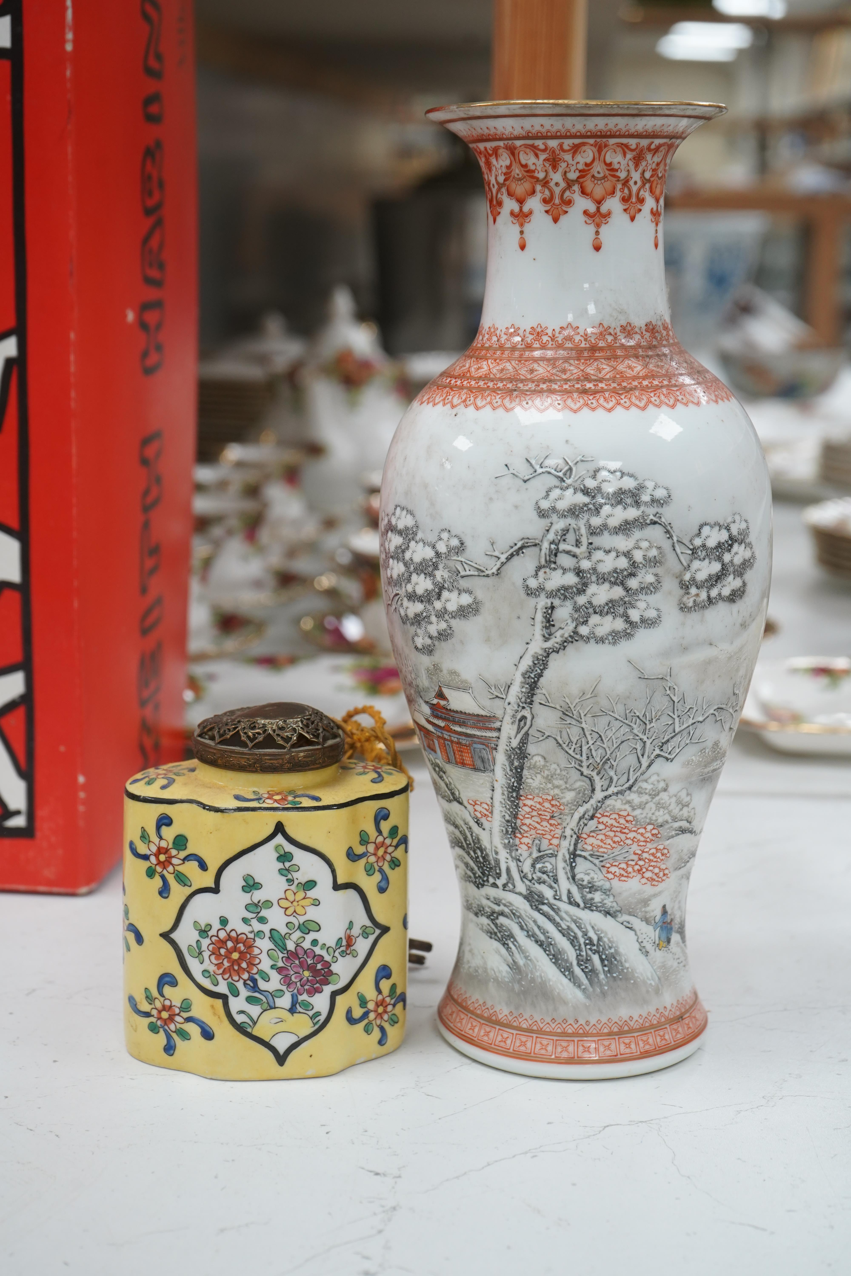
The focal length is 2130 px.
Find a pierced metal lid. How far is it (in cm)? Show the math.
Position in the image: (269, 739)
Edges: (193, 739), (342, 738)
Size in pixels = sqrt((342 - 193)^2 + (739 - 738)^2) = 149 px
Real size: about 5.5 cm
Distance from the camera = focal length * real size / size in pixels = 2130 * 5.5 / 149 = 78.6 cm
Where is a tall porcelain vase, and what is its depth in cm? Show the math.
Position in the image: (573, 600)
Edges: (573, 102), (573, 1074)
Size in pixels = 1074 - 102 = 972 px
Real size: about 35.3 cm
Distance from the camera = focal length * real size / size in pixels = 2130 * 35.3 / 972 = 77.4 cm
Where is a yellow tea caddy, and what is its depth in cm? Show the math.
Position in the image: (264, 901)
Edges: (254, 1080), (280, 704)
Size in pixels = sqrt((280 - 254)^2 + (1080 - 704)^2) = 377 px
Real size: about 14.0 cm
Distance from the camera = focal length * real size / size in pixels = 2130 * 14.0 / 377 = 79.1 cm
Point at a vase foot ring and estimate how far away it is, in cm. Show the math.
Position in the image: (573, 1068)
Edges: (443, 1035), (693, 1053)
Size in pixels = sqrt((693 - 443)^2 + (1053 - 1035)^2) = 251 px
Real size: about 9.5 cm
Distance from the camera = focal length * real size / size in pixels = 2130 * 9.5 / 251 = 80.6 cm
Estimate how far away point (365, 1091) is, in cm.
79.9
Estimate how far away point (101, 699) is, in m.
0.965
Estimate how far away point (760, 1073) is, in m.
0.817
